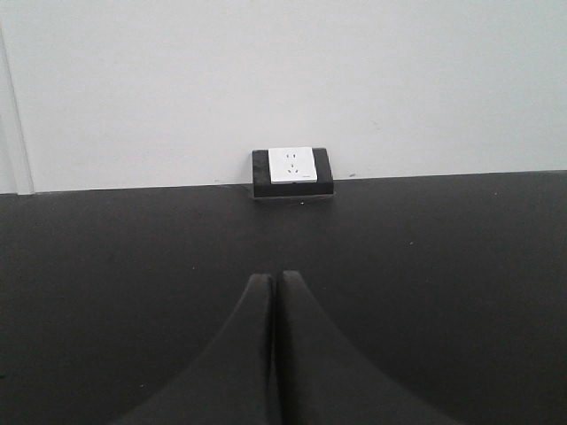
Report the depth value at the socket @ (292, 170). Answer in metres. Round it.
0.80 metres
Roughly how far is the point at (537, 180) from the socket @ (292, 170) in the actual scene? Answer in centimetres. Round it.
48 centimetres
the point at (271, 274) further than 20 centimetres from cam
Yes
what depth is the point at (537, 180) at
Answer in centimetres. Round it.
85 centimetres
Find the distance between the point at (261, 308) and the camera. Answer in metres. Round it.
0.09 metres
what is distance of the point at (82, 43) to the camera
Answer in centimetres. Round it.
77 centimetres
